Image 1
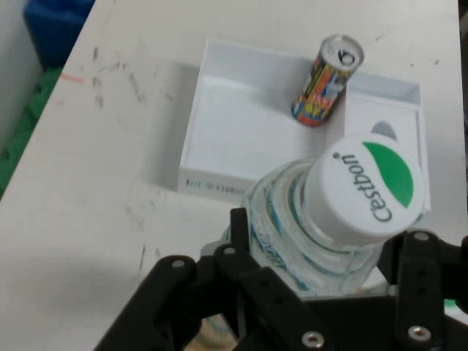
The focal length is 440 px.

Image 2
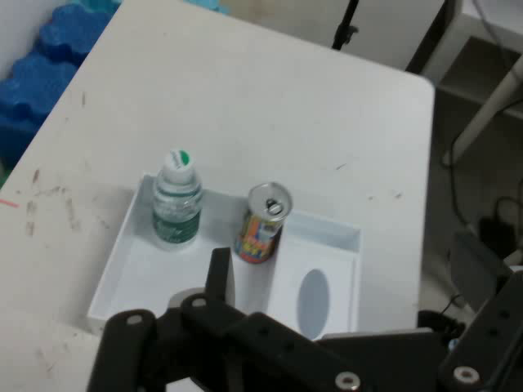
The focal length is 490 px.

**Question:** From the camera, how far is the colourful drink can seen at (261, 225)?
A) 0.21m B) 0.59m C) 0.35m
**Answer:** B

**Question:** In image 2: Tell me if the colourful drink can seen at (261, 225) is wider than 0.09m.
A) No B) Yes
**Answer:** A

